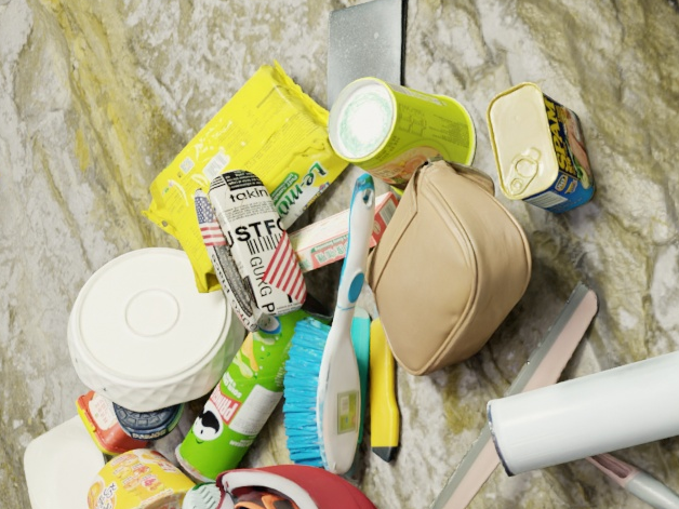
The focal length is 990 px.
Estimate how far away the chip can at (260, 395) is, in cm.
109.3
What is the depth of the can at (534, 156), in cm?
89.1
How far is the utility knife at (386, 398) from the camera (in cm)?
101.8
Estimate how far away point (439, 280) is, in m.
0.86
